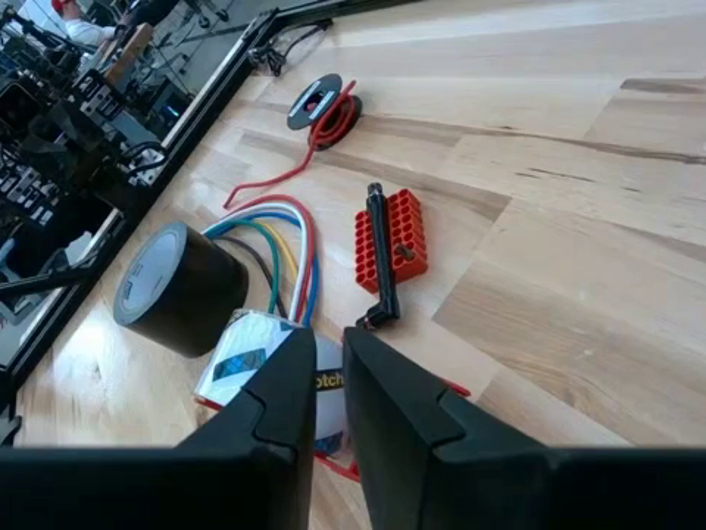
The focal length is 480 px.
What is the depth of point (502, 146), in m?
0.305
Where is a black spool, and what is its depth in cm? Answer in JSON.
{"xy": [183, 286], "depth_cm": 38.4}
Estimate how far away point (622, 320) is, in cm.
20.4
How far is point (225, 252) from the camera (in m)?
0.448
